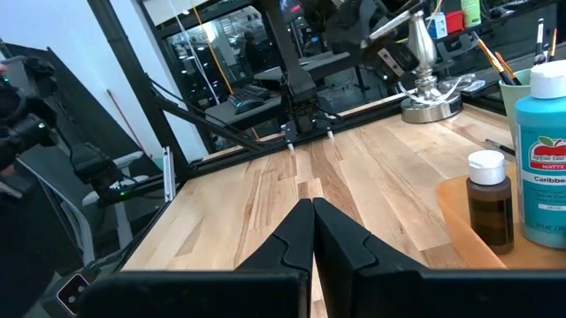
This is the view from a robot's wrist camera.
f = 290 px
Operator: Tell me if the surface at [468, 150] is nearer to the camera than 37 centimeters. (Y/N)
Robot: N
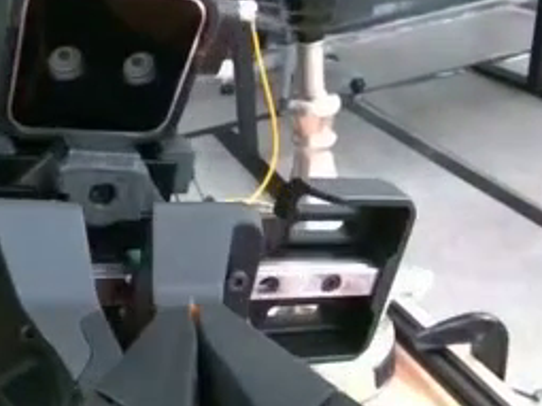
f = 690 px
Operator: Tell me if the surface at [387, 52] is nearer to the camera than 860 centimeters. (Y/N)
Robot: Y
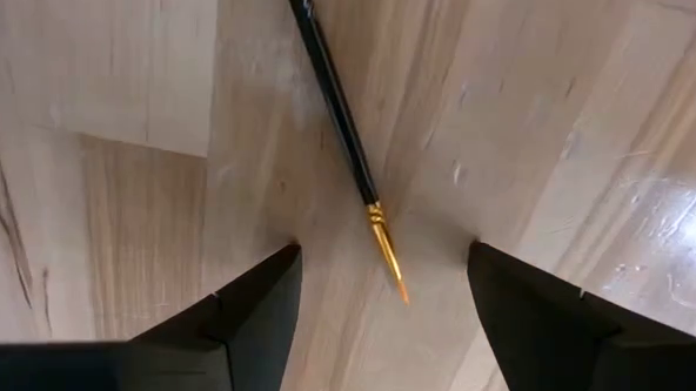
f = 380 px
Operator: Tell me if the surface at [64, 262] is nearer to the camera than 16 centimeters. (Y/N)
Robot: Y
